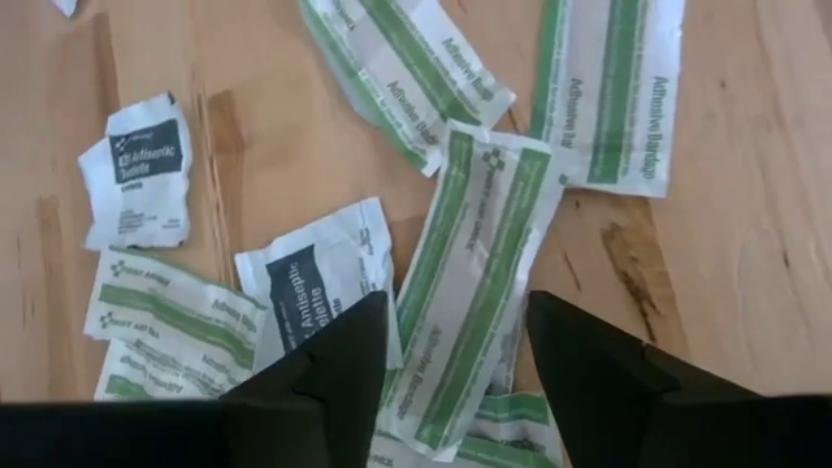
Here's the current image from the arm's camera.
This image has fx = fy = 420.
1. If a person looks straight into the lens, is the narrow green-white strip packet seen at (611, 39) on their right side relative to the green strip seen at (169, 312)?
no
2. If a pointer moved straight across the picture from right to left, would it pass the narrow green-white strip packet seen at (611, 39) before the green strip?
yes
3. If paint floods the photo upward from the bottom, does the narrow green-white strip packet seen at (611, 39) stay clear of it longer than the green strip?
yes
